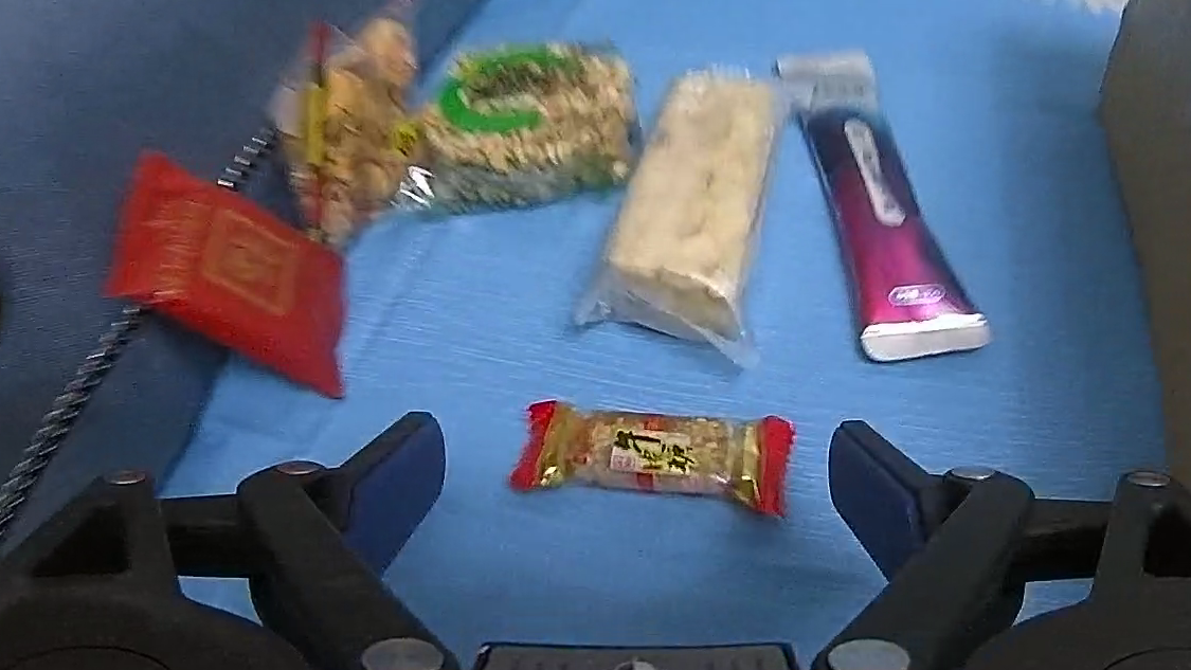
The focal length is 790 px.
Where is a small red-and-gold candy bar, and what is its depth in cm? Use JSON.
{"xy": [653, 458], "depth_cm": 19.2}
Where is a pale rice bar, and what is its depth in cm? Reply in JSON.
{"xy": [693, 213], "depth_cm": 22.9}
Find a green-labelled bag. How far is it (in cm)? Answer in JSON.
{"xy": [529, 128], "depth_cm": 27.2}
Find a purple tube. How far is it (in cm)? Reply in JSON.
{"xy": [889, 218], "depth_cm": 24.5}
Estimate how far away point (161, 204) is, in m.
0.197
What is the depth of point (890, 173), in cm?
26.2
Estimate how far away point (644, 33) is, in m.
0.365
